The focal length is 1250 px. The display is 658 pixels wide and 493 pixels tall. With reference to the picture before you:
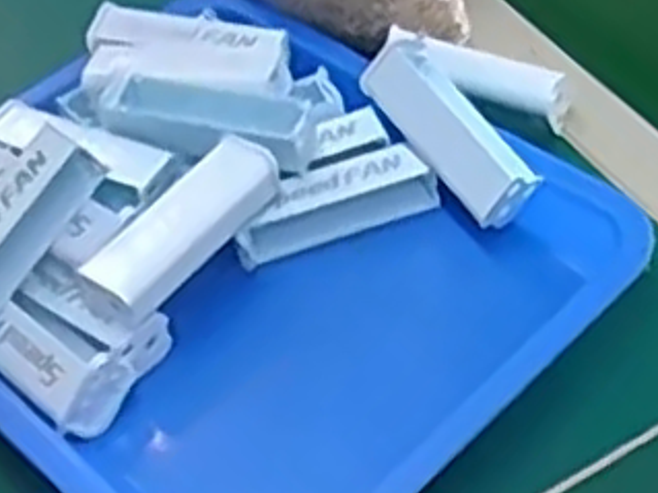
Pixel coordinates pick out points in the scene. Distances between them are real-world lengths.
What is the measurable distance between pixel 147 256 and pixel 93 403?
0.07 meters

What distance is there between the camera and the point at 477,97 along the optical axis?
2.059 ft

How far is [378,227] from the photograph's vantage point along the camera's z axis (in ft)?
2.00

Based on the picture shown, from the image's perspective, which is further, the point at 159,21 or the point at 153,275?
the point at 159,21

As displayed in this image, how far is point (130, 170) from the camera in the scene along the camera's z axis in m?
0.60

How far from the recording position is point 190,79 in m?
0.64

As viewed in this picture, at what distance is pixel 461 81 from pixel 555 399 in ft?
0.60

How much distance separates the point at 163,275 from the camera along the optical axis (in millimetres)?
562

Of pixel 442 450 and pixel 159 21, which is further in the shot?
pixel 159 21

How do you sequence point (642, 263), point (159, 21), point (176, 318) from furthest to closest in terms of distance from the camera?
point (159, 21) > point (176, 318) > point (642, 263)

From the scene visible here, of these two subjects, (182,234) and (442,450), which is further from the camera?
(182,234)

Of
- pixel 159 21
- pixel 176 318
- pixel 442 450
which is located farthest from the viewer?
pixel 159 21

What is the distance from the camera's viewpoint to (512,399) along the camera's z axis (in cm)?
50.1

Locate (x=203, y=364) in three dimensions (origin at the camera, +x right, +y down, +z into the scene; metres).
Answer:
(-0.059, 0.055, 0.600)

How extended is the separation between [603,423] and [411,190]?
14.9 centimetres

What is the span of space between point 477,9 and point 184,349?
0.27 m

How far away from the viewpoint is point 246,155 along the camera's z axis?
584mm

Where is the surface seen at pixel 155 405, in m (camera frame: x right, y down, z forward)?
(-0.079, 0.073, 0.588)

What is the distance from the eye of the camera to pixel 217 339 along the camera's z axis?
603 millimetres

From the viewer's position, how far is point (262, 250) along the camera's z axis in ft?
1.98

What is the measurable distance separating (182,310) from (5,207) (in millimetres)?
94

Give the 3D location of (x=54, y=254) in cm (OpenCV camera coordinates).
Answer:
(-12.2, 0.3, 57.2)

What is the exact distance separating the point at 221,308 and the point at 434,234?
10.8 cm
